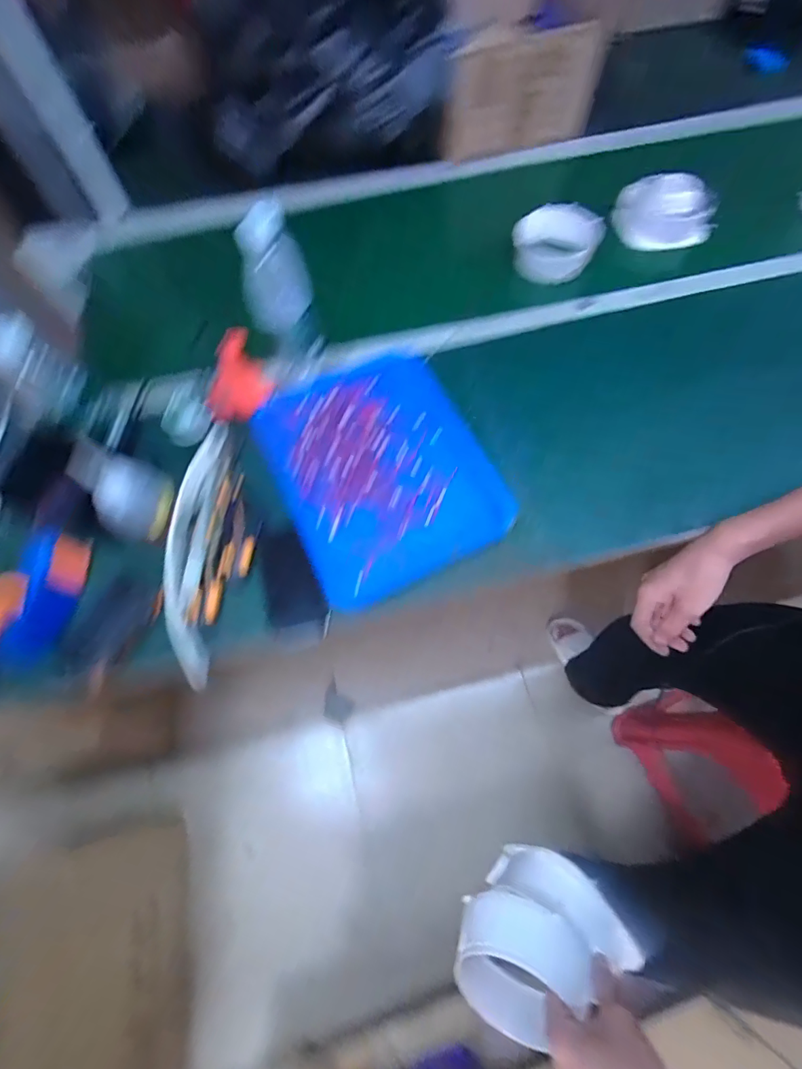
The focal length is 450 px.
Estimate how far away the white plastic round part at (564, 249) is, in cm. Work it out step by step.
Edge pixels: (511, 234), (604, 234)
Real span ≈ 16.7 cm
Apparent span = 604 − 511 = 93 px
Distance = focal length × real span ÷ apparent span = 450 × 16.7 ÷ 93 = 80.8 cm
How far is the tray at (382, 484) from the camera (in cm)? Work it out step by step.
Edge pixels: (339, 369), (431, 576)
Real span ≈ 31.0 cm
Apparent span = √((431 − 339)² + (576 − 369)²) = 227 px
Distance = focal length × real span ÷ apparent span = 450 × 31.0 ÷ 227 = 61.5 cm
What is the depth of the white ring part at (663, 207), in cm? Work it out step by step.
Edge pixels: (611, 212), (716, 212)
Real span ≈ 18.6 cm
Apparent span = 716 − 611 = 105 px
Distance = focal length × real span ÷ apparent span = 450 × 18.6 ÷ 105 = 79.7 cm
